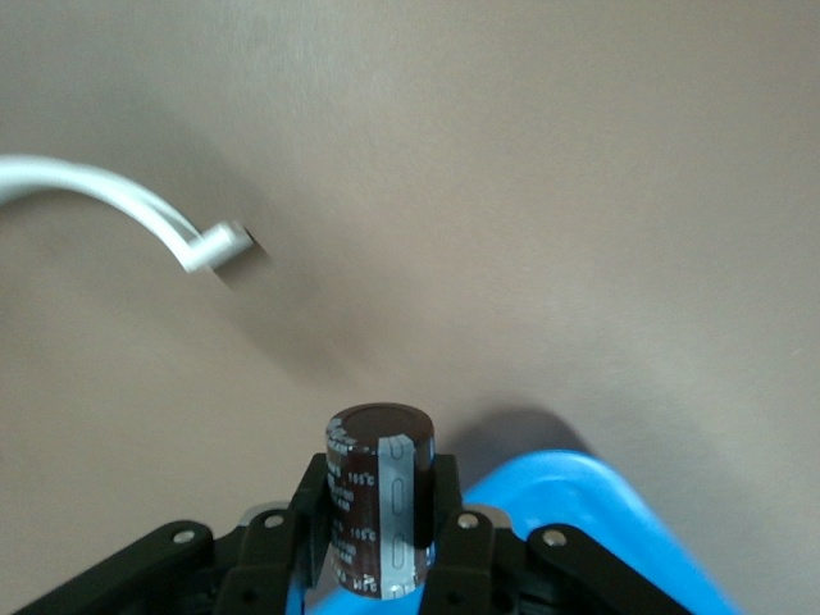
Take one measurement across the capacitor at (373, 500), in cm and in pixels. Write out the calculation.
Physical size ≈ 2.6 cm
Edges: (332, 500), (431, 500)
Apparent size = 431 − 332 = 99 px
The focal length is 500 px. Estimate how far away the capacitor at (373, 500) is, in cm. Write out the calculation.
Distance from the camera = focal length × physical size / apparent size = 500 × 2.6 / 99 = 13.1 cm
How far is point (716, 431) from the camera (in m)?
0.24
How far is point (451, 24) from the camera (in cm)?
20.9
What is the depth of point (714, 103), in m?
0.21
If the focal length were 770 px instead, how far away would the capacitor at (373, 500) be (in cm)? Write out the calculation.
Distance from the camera = focal length × physical size / apparent size = 770 × 2.6 / 99 = 20.2 cm
